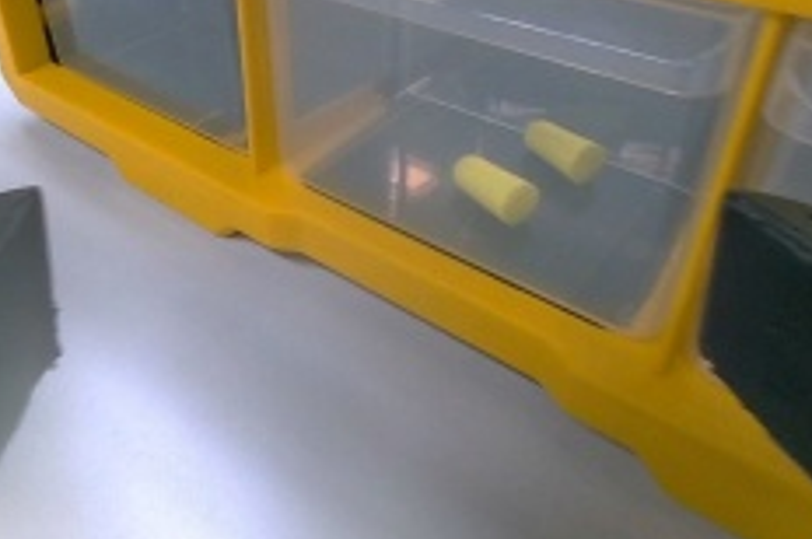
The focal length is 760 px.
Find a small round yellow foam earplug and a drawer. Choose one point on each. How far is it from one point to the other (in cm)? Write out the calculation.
Small round yellow foam earplug: at (491, 183), depth ≈ 17.7 cm
Drawer: at (505, 89), depth ≈ 16.4 cm
Difference in the image plane ≈ 2.1 cm
Depth difference = 17.7 - 16.4 = 1.3 cm
Total distance = √(difference in the image plane² + depth difference²) = √(2.1² + 1.3²) = 2.5 cm
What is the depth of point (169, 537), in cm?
16.2
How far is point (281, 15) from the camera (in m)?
0.199
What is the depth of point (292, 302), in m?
0.218
